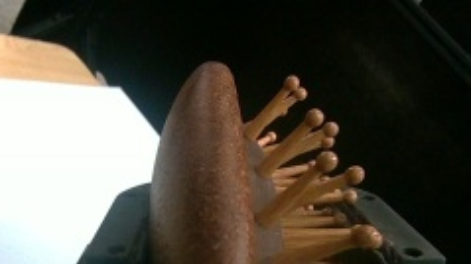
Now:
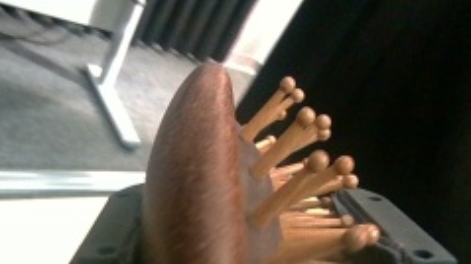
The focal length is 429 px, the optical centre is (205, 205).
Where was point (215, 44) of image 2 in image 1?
out of view
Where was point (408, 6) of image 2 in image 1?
out of view
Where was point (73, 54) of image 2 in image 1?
out of view
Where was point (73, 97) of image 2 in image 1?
out of view
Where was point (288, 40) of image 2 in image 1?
out of view
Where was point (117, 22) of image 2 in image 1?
out of view
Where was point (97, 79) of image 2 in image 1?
out of view
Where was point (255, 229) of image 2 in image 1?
moved
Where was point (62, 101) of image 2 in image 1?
out of view
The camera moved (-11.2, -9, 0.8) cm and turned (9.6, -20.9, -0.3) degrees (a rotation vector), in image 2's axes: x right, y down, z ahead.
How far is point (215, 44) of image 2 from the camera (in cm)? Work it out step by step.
Match in image 1: out of view, so can't triangulate
Estimated depth: about 236.5 cm
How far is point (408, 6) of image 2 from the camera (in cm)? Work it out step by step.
Match in image 1: out of view, so can't triangulate
Estimated depth: about 125.9 cm
